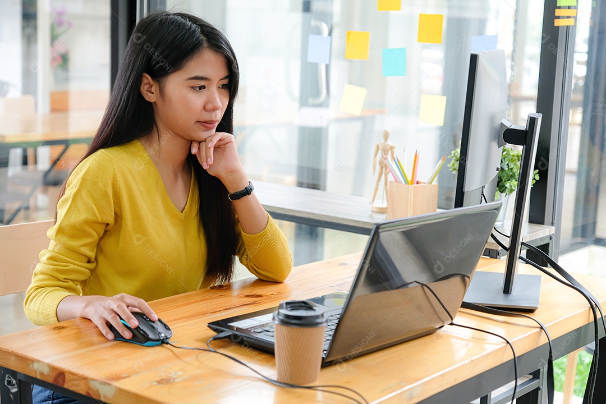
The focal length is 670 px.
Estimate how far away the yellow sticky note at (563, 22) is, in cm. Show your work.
Edge pixels: (554, 22), (574, 21)
Real size parallel to the image plane ≈ 6.3 cm
Size in pixels = sqrt((574 - 554)^2 + (22 - 21)^2) = 20 px
Depth = focal length * real size / size in pixels = 670 * 6.3 / 20 = 211.1 cm
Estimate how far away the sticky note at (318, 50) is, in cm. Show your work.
Edge pixels: (318, 35), (318, 63)
Real size parallel to the image plane ≈ 11.5 cm
Size in pixels = 63 - 35 = 28 px
Depth = focal length * real size / size in pixels = 670 * 11.5 / 28 = 275.2 cm
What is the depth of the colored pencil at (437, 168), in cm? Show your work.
Edge pixels: (446, 154), (428, 184)
Real size parallel to the image plane ≈ 10.5 cm
Size in pixels = sqrt((446 - 428)^2 + (184 - 154)^2) = 35 px
Depth = focal length * real size / size in pixels = 670 * 10.5 / 35 = 201.0 cm
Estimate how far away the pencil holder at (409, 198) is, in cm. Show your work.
Edge pixels: (387, 202), (437, 202)
Real size parallel to the image plane ≈ 15.1 cm
Size in pixels = 437 - 387 = 50 px
Depth = focal length * real size / size in pixels = 670 * 15.1 / 50 = 202.3 cm
